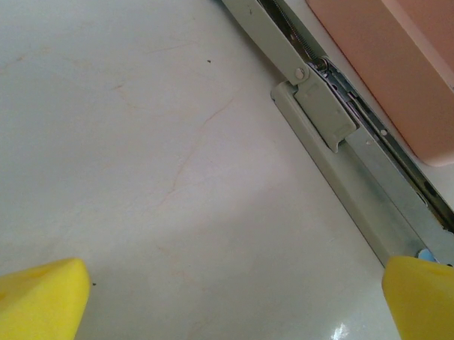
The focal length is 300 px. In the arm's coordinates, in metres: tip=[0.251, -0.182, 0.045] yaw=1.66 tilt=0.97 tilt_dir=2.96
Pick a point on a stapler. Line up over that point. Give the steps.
Stapler: pixel (327, 118)
Where the gripper would land: (207, 281)
Error right in the image ≈ 0.055 m
Error up in the image ≈ 0.078 m
Image right, in the arm's axes = (cos(yaw), sin(yaw)) = (cos(1.66), sin(1.66)) = (-0.089, 0.996)
Image up, in the arm's axes = (-sin(yaw), cos(yaw)) = (-0.996, -0.089)
Move = error right * image right + error up * image up = 0.055 * (-0.089, 0.996) + 0.078 * (-0.996, -0.089) = (-0.083, 0.048) m
New position = tip + move = (0.251, -0.182) + (-0.083, 0.048) = (0.168, -0.134) m
Length of the move = sqrt((-0.083)^2 + 0.048^2) = 0.096 m
Lined up before moving (within 0.02 m)? 0.096 >= 0.02, so no
